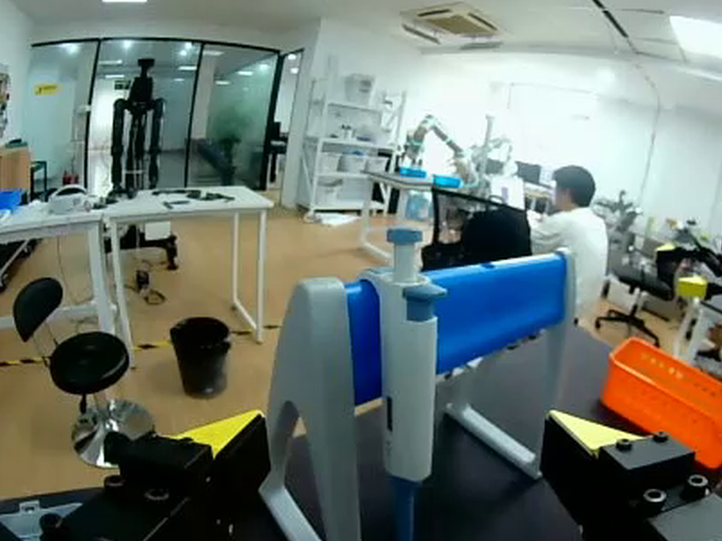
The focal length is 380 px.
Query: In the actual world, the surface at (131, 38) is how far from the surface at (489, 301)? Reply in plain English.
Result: Between the surface at (131, 38) and the surface at (489, 301), the distance is 5.89m.
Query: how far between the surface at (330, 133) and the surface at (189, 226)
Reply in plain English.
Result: Between the surface at (330, 133) and the surface at (189, 226), the distance is 2.05m.
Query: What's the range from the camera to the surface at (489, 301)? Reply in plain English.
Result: Along the camera's viewing axis, the surface at (489, 301) is 0.27m out.
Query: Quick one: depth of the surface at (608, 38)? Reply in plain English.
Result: Along the camera's viewing axis, the surface at (608, 38) is 2.60m out.
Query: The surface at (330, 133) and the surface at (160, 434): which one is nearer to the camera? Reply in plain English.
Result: Checking the surface at (330, 133) against the surface at (160, 434), the one with less depth is the surface at (160, 434).
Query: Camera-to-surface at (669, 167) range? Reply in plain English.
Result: In camera coordinates, the surface at (669, 167) has a depth of 3.60m.
